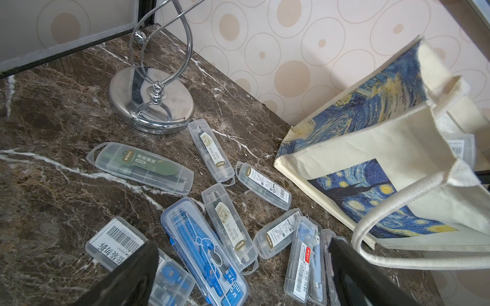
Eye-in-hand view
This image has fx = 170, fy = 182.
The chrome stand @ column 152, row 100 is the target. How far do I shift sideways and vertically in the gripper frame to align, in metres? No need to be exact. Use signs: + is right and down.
(-0.16, -0.03)
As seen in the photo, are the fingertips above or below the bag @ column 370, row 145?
below
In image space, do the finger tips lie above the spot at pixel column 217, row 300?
yes
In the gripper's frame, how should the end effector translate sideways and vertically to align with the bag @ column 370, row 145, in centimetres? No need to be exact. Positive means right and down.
(+20, +3)
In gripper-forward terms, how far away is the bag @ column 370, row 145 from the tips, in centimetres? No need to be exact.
19
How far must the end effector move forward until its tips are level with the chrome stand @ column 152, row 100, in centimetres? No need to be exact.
25
